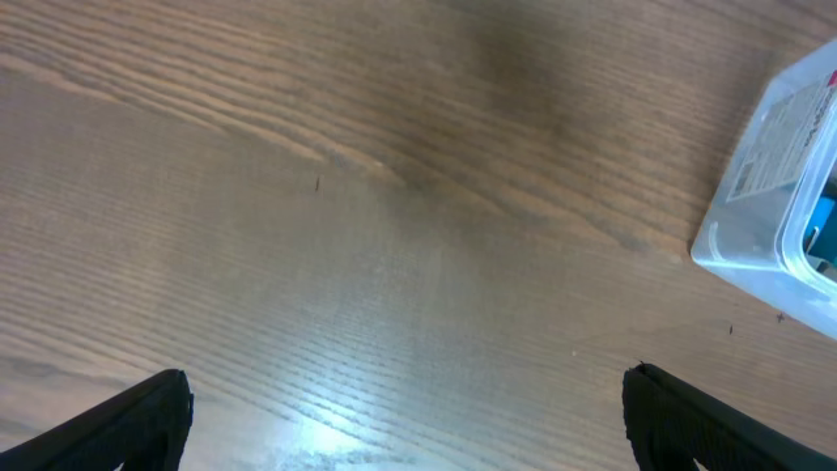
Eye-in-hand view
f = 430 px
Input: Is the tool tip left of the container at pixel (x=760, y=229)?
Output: Yes.
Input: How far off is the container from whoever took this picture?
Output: 9.6 inches.
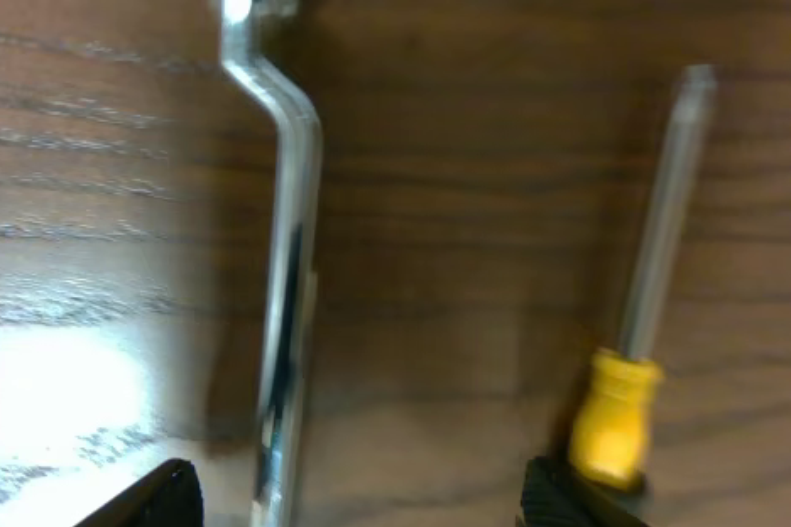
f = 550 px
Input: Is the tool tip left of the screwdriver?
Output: Yes.
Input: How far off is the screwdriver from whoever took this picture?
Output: 4.0 inches.
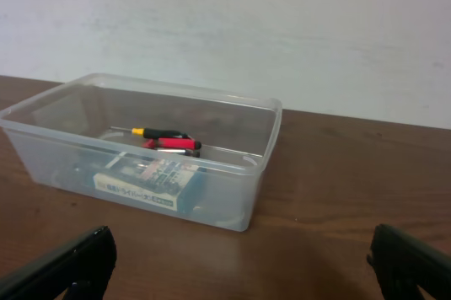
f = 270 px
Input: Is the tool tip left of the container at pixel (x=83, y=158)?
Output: No.
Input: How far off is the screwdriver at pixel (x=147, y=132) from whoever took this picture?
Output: 17.5 inches.
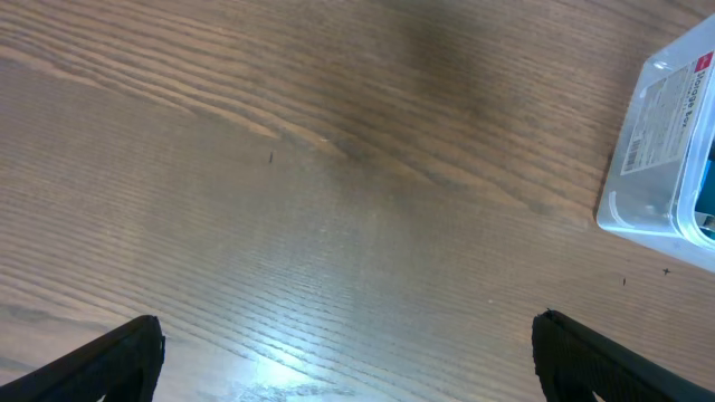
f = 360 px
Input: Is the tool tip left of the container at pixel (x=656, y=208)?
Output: Yes.
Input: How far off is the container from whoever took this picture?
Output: 9.1 inches.
